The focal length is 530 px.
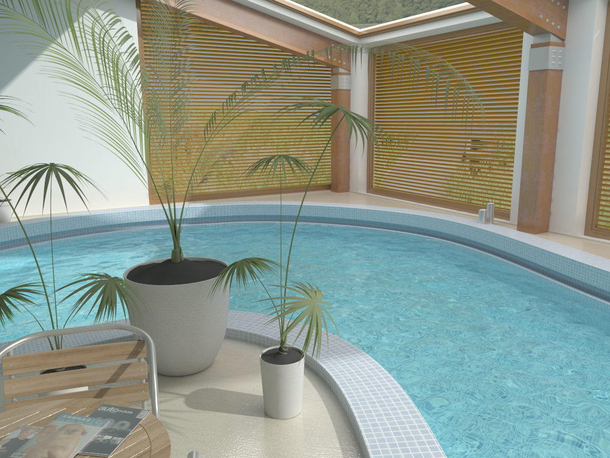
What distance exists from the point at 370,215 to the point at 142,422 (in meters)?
7.66

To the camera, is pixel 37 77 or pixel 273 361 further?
pixel 37 77

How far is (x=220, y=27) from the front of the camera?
9894 millimetres

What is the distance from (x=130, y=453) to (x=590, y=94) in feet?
23.5

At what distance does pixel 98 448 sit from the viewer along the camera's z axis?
4.67ft

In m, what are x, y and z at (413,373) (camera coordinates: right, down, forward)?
(0.80, 1.06, 3.91)

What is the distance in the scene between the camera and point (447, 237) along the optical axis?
26.8 ft

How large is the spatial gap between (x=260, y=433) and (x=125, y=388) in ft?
2.71

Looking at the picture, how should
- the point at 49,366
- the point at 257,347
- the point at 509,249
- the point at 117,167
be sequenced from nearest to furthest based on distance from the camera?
the point at 49,366
the point at 257,347
the point at 509,249
the point at 117,167

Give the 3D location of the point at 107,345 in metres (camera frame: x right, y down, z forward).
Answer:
(-0.82, 0.49, 2.20)

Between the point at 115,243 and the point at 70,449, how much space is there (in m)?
7.07

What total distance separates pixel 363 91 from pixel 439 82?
1.90 m

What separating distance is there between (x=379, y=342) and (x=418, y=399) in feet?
3.11

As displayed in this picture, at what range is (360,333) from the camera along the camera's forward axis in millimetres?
4644

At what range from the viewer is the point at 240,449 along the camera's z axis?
8.52ft

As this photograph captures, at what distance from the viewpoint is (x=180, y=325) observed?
3.14 meters

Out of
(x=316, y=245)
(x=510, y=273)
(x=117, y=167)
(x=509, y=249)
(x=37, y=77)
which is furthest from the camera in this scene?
(x=117, y=167)

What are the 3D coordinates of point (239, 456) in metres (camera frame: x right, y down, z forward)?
(-0.31, 1.09, 2.54)

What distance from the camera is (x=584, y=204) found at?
7.10 metres

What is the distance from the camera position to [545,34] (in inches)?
270

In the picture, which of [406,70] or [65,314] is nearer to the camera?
[65,314]

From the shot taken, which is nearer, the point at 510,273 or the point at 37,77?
the point at 510,273

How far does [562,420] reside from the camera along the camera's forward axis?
329cm
